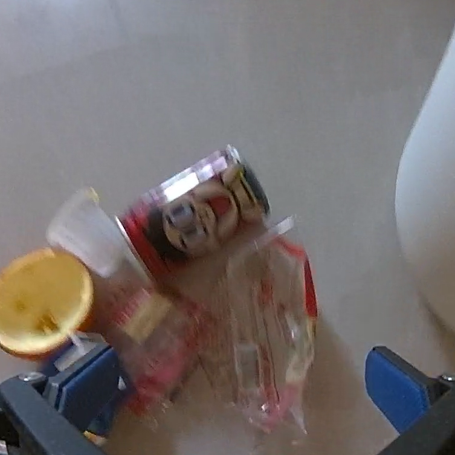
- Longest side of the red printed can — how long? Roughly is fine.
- 0.09 meters
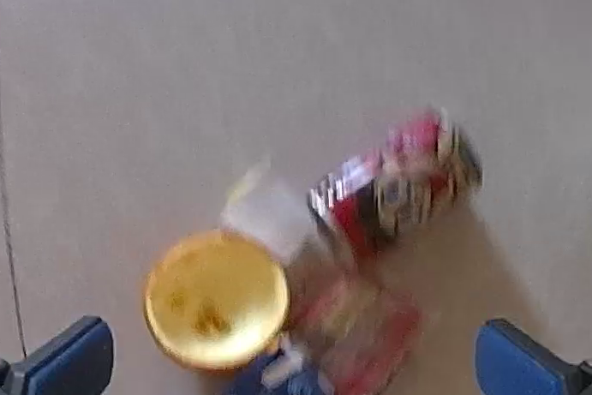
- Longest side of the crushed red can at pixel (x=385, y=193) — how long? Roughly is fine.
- 0.09 meters
